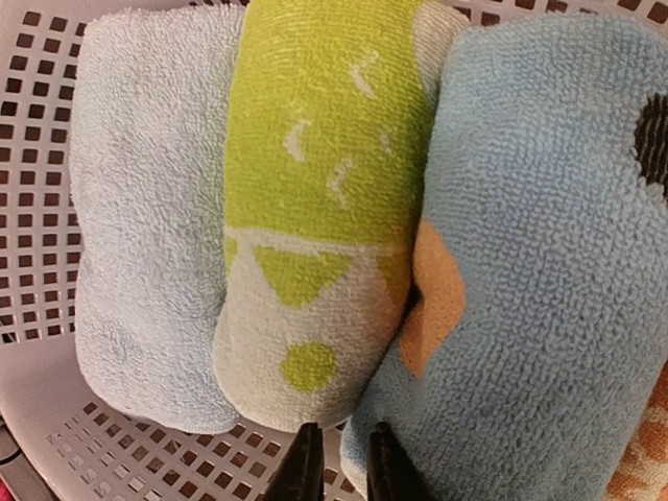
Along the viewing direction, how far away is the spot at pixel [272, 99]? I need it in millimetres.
83 millimetres
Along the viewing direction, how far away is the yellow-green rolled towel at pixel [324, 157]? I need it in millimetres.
81 millimetres
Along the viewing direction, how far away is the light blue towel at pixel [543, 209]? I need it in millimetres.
52 millimetres
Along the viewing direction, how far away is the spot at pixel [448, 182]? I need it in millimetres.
71 millimetres
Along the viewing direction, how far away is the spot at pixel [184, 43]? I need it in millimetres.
100 millimetres
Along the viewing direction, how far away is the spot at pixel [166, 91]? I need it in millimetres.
103 millimetres
